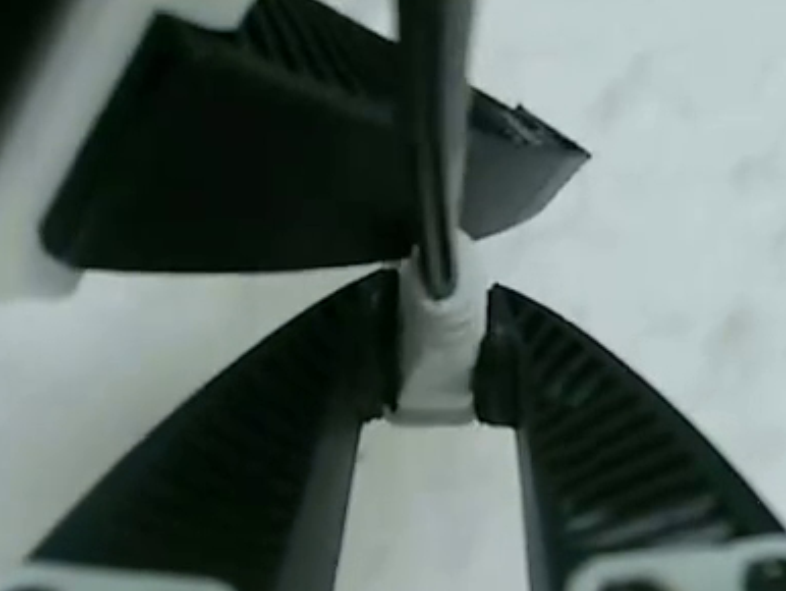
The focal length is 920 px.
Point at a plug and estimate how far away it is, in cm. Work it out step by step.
Position in the image: (436, 349)
Edge pixels: (402, 326), (483, 332)
Size in the image = sqrt((483 - 402)^2 + (332 - 326)^2) = 81 px
Real size ≈ 1.1 cm
Distance from the camera = focal length * real size / size in the image = 920 * 1.1 / 81 = 12.5 cm
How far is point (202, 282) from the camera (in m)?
0.224
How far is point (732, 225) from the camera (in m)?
0.228
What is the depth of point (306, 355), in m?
0.112
